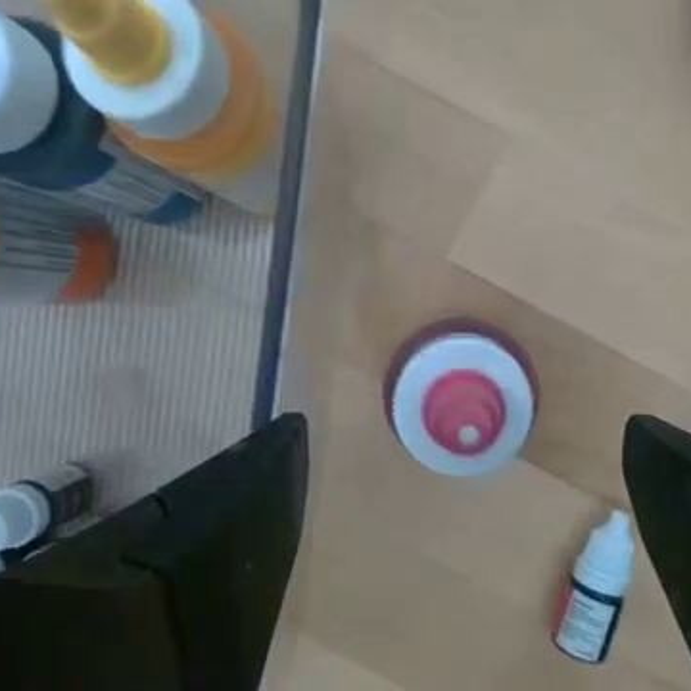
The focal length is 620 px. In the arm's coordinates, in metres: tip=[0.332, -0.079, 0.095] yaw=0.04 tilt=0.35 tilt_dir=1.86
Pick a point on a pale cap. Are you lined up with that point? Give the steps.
Pale cap: pixel (459, 405)
Going straight down, the gripper lands at: (478, 441)
Error right in the picture: about -0.004 m
Error up in the picture: about 0.006 m
Picture right, in the arm's axes = (cos(yaw), sin(yaw)) = (cos(0.04), sin(0.04)) = (0.999, 0.040)
Picture up, in the arm's axes = (-sin(yaw), cos(yaw)) = (-0.040, 0.999)
Move = error right * picture right + error up * picture up = -0.004 * (0.999, 0.040) + 0.006 * (-0.040, 0.999) = (-0.004, 0.006) m
Target = tip + move = (0.332, -0.079) + (-0.004, 0.006) = (0.328, -0.073) m
Distance to move = sqrt((-0.004)^2 + 0.006^2) = 0.007 m
Lined up (within 0.02 m)? 0.007 < 0.02, so yes
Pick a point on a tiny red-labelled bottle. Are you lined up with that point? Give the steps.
Tiny red-labelled bottle: pixel (594, 594)
Going straight down, the gripper lands at: (478, 441)
Error right in the picture: about 0.038 m
Error up in the picture: about -0.066 m
Picture right, in the arm's axes = (cos(yaw), sin(yaw)) = (cos(0.04), sin(0.04)) = (0.999, 0.040)
Picture up, in the arm's axes = (-sin(yaw), cos(yaw)) = (-0.040, 0.999)
Move = error right * picture right + error up * picture up = 0.038 * (0.999, 0.040) + (-0.066) * (-0.040, 0.999) = (0.041, -0.064) m
Target = tip + move = (0.332, -0.079) + (0.041, -0.064) = (0.373, -0.143) m
Distance to move = sqrt(0.041^2 + (-0.064)^2) = 0.076 m
Lined up (within 0.02 m)? 0.076 >= 0.02, so no
